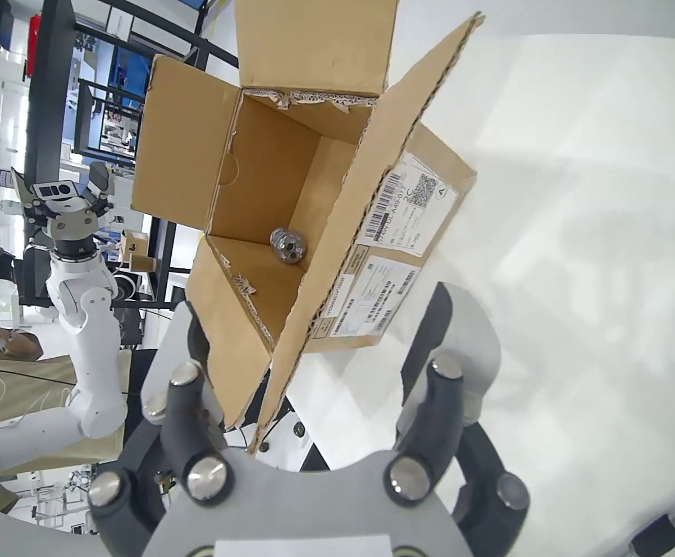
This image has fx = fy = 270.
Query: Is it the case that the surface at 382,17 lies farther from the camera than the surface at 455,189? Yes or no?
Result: no
